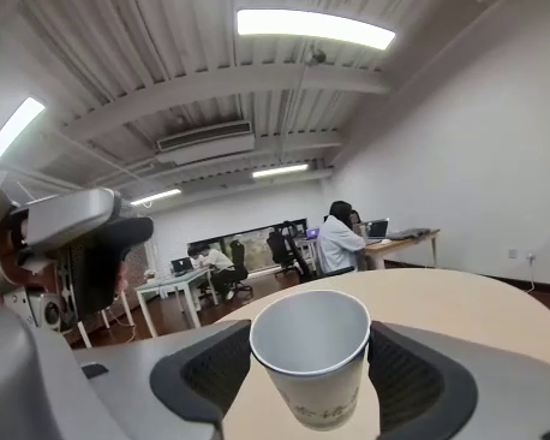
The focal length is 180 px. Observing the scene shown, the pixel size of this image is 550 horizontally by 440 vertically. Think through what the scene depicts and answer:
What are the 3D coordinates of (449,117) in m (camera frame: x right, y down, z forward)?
(1.814, -1.172, 1.271)

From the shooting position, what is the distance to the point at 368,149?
113.65 inches

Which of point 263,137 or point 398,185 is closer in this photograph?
point 398,185

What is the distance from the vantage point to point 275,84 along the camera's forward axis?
5.956 feet

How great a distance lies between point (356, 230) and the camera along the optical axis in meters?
2.111

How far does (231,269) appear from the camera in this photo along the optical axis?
3558 mm

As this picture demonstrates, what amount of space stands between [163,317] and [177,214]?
2973 millimetres

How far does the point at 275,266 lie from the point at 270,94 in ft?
13.915

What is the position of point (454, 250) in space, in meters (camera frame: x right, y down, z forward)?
(2.157, 0.355, 1.538)

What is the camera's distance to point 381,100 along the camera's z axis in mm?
2148

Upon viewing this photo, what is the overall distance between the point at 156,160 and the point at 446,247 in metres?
4.611

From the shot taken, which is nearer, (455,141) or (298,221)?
(455,141)

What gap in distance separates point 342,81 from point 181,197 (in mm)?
4429

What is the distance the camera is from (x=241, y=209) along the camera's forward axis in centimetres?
516.2

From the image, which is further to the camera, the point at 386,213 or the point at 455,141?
the point at 386,213

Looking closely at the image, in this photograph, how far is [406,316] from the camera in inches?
14.17

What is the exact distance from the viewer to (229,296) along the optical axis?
3.535 m

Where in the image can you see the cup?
(311,358)
